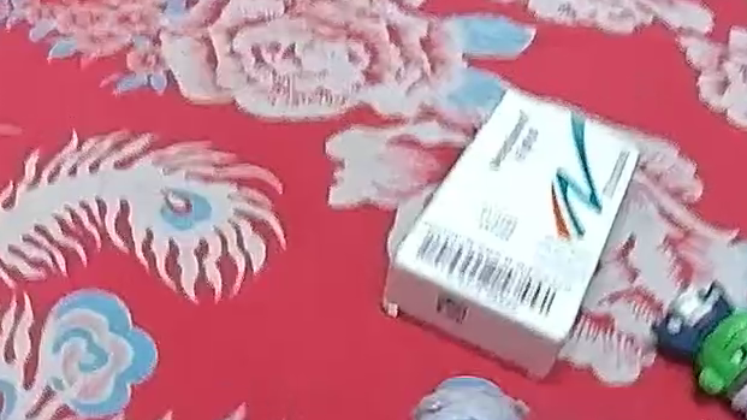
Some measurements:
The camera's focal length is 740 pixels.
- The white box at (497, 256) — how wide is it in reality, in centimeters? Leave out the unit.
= 4.9
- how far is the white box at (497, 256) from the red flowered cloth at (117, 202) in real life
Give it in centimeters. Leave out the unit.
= 11.6
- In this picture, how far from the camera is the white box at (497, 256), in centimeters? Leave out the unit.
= 19.5
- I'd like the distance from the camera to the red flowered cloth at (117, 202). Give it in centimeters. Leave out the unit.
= 20.5
